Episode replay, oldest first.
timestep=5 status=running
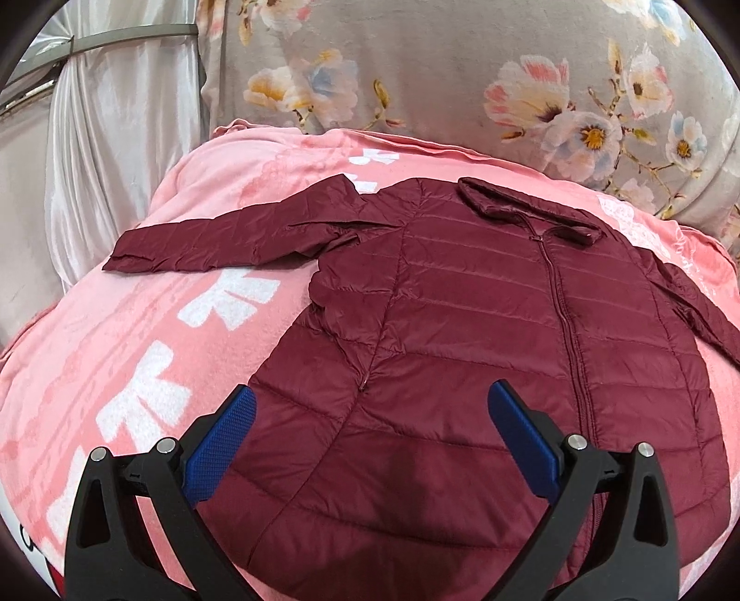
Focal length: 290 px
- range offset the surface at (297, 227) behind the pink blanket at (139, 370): 117 mm
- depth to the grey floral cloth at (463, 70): 384 mm
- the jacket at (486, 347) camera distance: 195 mm
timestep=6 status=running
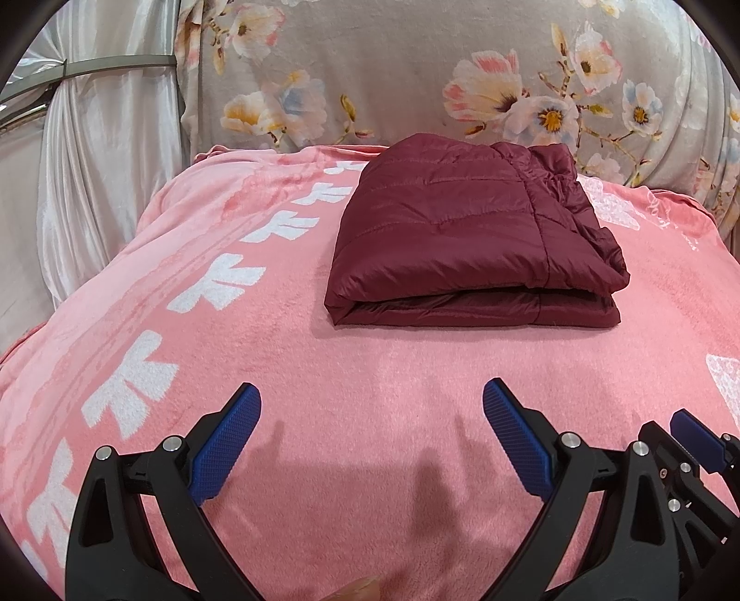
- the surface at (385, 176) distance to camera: 254 mm
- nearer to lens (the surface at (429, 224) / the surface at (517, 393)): The surface at (517, 393)
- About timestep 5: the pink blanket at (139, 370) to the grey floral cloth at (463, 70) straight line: 660 mm
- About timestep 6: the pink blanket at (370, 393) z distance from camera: 164 mm
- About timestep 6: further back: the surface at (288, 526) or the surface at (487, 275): The surface at (487, 275)
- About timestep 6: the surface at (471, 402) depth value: 151 mm
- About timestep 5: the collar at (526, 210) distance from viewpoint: 374 mm
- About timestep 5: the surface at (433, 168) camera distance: 509 mm
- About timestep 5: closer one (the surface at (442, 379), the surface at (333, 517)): The surface at (333, 517)
